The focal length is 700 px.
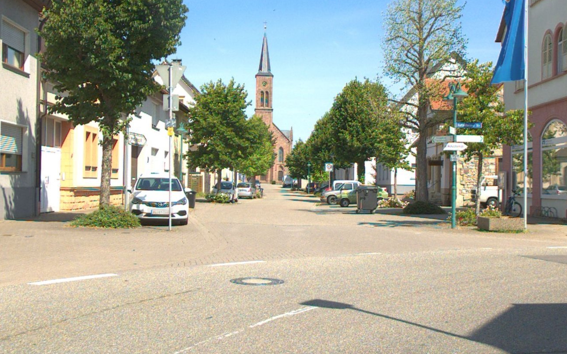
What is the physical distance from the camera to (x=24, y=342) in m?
6.27

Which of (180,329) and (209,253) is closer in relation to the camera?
(180,329)

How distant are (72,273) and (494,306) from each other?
19.4 ft

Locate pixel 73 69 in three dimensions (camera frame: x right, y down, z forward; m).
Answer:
(-5.56, -2.73, 18.65)

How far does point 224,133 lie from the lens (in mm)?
49585

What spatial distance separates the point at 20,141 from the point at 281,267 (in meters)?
14.2

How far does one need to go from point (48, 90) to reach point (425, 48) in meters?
18.8

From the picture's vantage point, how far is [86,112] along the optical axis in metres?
19.4

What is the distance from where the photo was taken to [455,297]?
890 cm

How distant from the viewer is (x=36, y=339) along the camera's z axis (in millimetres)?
6381

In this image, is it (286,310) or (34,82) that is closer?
(286,310)

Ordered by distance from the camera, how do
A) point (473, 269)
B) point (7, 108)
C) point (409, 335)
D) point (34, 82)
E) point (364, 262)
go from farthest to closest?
point (34, 82), point (7, 108), point (364, 262), point (473, 269), point (409, 335)

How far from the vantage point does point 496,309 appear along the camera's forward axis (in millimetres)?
8237

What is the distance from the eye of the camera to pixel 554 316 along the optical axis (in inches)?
306

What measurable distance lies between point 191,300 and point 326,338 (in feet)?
7.68

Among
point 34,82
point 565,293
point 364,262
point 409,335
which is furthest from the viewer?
point 34,82

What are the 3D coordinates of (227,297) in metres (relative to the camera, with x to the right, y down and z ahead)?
(-0.70, 1.43, 8.73)

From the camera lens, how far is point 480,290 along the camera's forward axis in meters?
9.56

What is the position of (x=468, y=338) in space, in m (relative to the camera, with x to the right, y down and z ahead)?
(1.77, 1.47, 6.71)

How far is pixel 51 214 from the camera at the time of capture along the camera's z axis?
986 inches

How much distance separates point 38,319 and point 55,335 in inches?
28.8

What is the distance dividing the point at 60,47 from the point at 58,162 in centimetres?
972

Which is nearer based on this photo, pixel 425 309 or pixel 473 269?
pixel 425 309
